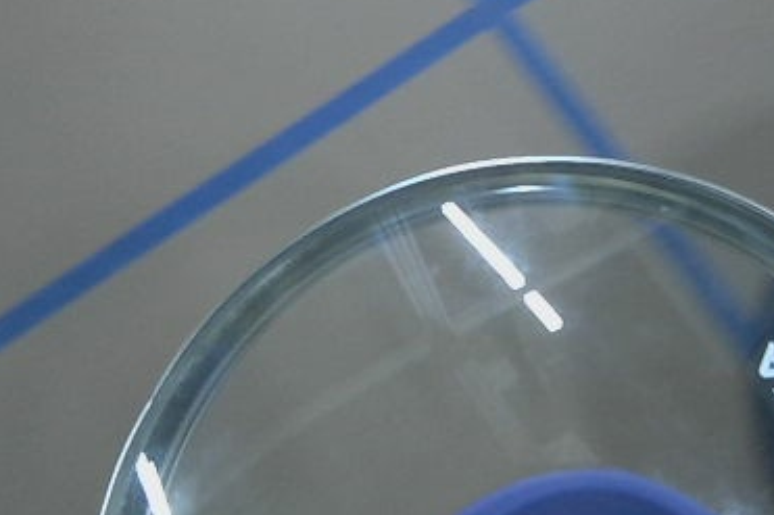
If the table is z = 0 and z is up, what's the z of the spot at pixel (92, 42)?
approx. 0.000 m

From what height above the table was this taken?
approx. 0.336 m

